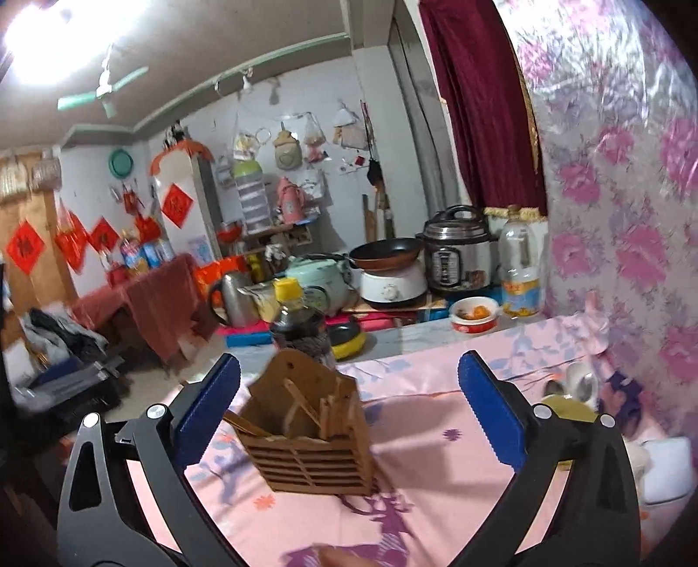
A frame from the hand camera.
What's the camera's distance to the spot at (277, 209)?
about 2.20 m
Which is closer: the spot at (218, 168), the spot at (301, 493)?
the spot at (301, 493)
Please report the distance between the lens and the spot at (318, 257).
about 0.95 m
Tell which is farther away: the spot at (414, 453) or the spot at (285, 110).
the spot at (285, 110)
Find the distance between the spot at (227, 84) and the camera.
about 1.77 m
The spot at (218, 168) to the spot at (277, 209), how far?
about 0.84 m
